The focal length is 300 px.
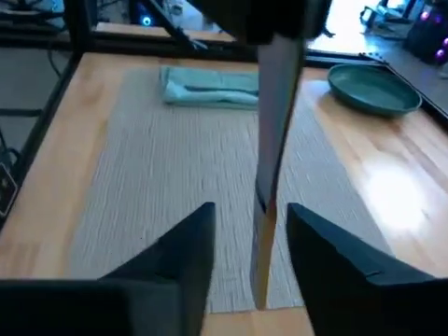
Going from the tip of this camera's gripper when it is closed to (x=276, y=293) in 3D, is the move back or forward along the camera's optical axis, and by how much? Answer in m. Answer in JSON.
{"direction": "forward", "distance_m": 0.197}

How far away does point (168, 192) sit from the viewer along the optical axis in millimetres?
389

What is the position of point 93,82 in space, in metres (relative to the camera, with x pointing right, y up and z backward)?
(-0.241, 0.158, -0.567)

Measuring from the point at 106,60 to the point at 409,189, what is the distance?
61.8 centimetres

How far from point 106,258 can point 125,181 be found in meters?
0.11

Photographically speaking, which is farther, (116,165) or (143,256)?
(116,165)

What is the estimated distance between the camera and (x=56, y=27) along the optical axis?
0.66 m

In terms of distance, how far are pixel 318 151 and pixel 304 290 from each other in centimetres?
43.2

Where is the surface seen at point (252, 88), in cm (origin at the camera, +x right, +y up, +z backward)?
(5.6, 15.4, -59.5)

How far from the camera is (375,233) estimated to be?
0.38 meters

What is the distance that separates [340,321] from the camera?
0.221 ft

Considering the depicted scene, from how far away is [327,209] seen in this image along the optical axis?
0.40 metres

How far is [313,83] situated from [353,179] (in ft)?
1.02

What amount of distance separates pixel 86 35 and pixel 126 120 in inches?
10.84

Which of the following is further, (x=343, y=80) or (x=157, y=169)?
(x=343, y=80)

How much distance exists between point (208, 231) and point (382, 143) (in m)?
0.54

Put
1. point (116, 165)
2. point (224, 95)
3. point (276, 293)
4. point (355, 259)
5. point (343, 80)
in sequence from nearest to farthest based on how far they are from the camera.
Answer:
point (355, 259)
point (276, 293)
point (116, 165)
point (224, 95)
point (343, 80)

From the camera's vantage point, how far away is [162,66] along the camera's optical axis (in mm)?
614

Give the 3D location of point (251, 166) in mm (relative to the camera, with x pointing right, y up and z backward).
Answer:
(41, 2, -446)

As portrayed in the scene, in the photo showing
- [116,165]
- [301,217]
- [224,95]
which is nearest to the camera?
[301,217]

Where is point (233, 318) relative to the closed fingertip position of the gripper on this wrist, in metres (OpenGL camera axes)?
(-0.004, -0.123, -0.175)

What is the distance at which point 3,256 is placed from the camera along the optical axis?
30.2 centimetres

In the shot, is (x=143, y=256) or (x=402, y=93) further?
(x=402, y=93)

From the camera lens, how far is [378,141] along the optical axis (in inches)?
21.28

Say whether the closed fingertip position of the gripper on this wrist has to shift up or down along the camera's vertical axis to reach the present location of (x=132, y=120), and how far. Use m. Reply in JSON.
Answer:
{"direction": "up", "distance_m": 0.095}

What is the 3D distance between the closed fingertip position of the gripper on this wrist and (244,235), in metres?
0.25

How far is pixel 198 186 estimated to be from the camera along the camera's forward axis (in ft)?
1.33
